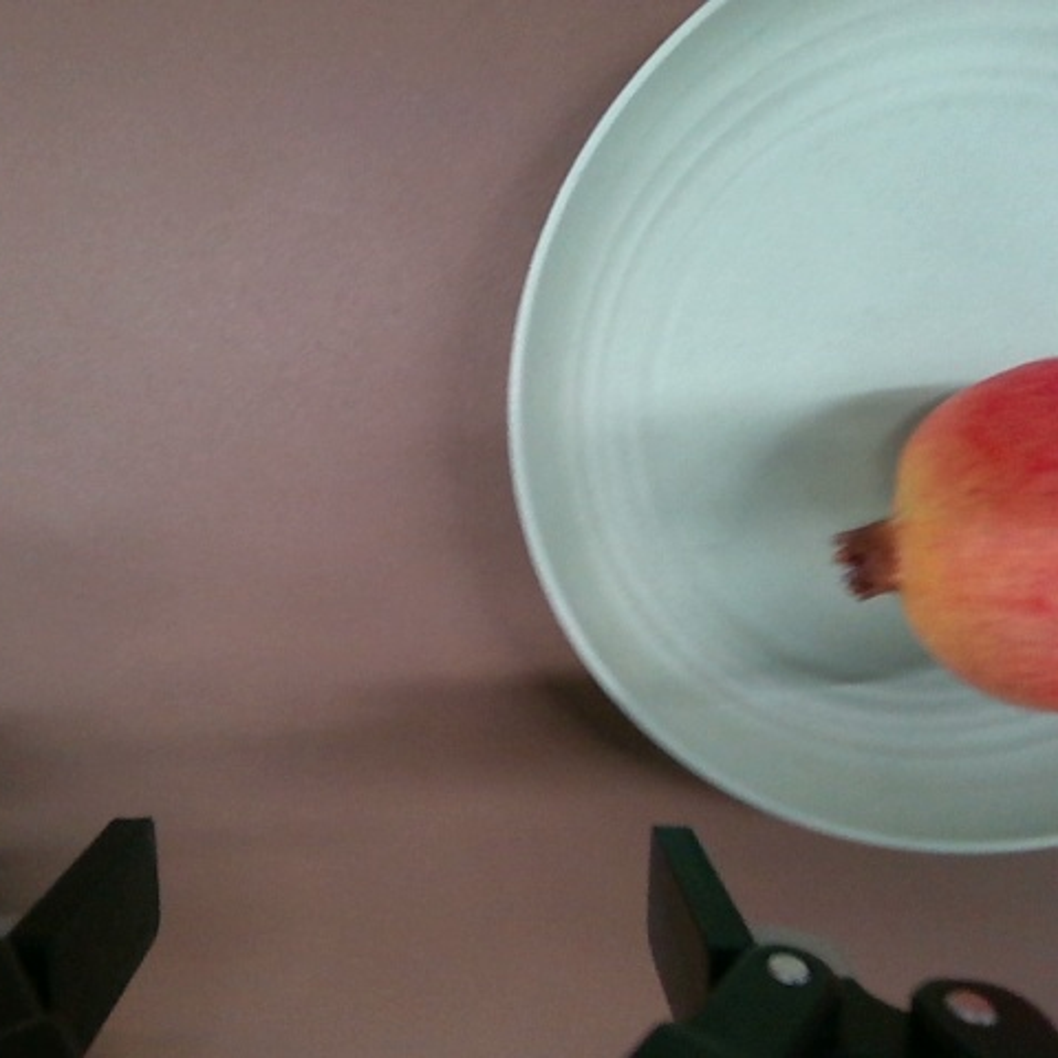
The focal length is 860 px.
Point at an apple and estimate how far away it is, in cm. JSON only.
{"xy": [1045, 530], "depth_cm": 16.4}
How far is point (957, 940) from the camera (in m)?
0.248
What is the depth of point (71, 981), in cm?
11.8
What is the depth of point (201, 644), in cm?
25.9
